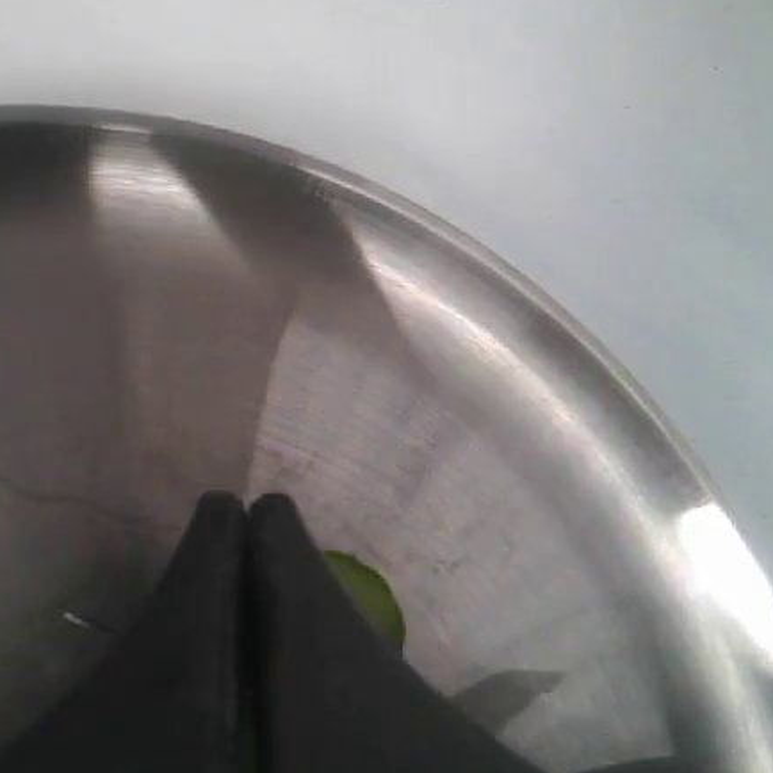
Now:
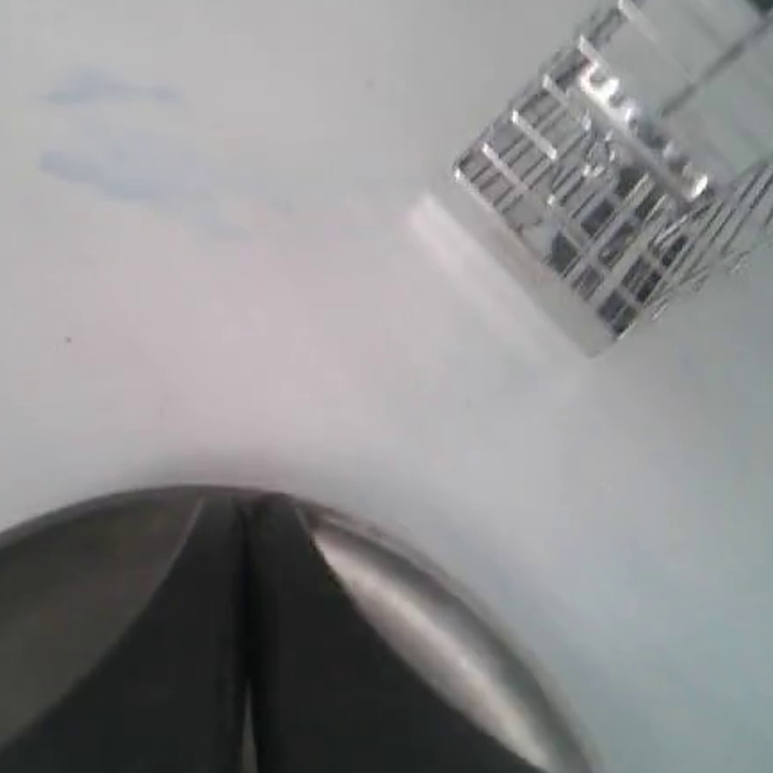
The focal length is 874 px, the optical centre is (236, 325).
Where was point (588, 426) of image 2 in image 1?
[612, 35]
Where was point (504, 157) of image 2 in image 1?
out of view
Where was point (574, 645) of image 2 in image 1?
[614, 315]
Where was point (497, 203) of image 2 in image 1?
out of view
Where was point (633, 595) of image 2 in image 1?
[685, 246]
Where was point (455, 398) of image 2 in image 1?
[428, 3]
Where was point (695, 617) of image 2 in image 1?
[763, 266]
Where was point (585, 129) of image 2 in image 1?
out of view
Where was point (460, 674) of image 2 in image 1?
[466, 365]
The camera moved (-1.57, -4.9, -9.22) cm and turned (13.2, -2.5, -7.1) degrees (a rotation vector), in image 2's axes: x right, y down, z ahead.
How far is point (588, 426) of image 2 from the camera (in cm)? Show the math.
Same point in image 1: (612, 35)
Lens distortion: small
Corrected for the turn = (612, 35) rotated by (-13.2, 2.5, 7.1) degrees = (661, 291)
Disparity in y = 291 − 426 = -135 px
Pixels from centre = 291 − 325 = -34 px
Depth = (focal length × move down − pixels from centre × move ahead) ÷ disparity = (874 × (-4.9) − (-34) × (-9.22)) ÷ (-135) = (-4282.6 − 313.48) ÷ (-135) = -4596.08 ÷ (-135) = 34.0 cm
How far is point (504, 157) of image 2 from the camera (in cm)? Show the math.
Same point in image 1: out of view, so can't triangulate
Depth by eye ≈ 39.1 cm
